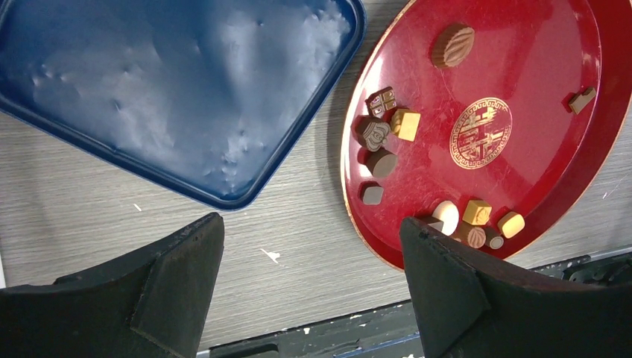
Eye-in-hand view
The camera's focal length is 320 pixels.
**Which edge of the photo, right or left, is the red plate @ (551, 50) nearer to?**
Right

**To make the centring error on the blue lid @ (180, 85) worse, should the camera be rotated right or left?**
Right

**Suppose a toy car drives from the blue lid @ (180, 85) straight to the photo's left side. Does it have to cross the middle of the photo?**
No

